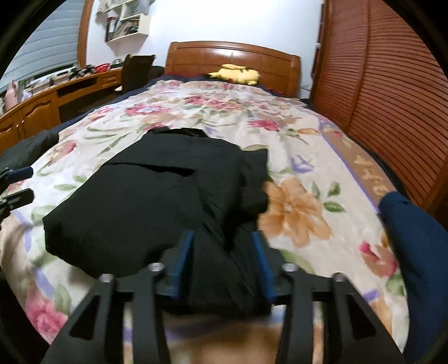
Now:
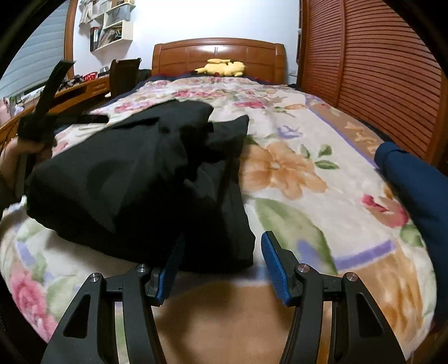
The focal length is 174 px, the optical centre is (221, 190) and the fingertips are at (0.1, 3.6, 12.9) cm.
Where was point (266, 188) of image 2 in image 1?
[279, 235]
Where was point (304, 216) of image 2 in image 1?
[308, 265]
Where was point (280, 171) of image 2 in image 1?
[292, 215]
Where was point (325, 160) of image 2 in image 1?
[333, 201]
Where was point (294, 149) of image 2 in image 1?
[306, 188]
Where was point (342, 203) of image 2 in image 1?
[343, 251]
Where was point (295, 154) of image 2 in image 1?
[307, 194]
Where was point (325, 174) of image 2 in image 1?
[331, 218]
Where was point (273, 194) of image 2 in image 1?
[284, 242]
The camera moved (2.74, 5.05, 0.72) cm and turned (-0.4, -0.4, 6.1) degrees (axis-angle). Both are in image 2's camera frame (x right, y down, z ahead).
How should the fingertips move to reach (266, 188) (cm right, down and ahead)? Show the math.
Same point in image 1: (279, 235)
Lens distortion: too large to triangulate
Estimated depth ≈ 19.7 cm
Right of the camera ≈ 5.3 cm
Down from the camera ≈ -0.2 cm
Offset = (right, down, depth) - fingertips = (5.3, -0.2, 19.7) - (0.1, 3.6, 12.9) = (5.2, -3.8, 6.8) cm
Between the fingers? no
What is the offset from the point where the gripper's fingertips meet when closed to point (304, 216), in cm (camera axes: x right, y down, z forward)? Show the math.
Same point in image 1: (308, 265)
Lens distortion: too large to triangulate
Estimated depth ≈ 16.3 cm
Right of the camera ≈ 8.6 cm
Down from the camera ≈ 2.7 cm
Offset = (right, down, depth) - fingertips = (8.6, 2.7, 16.3) - (0.1, 3.6, 12.9) = (8.5, -0.9, 3.4) cm
Between the fingers? no
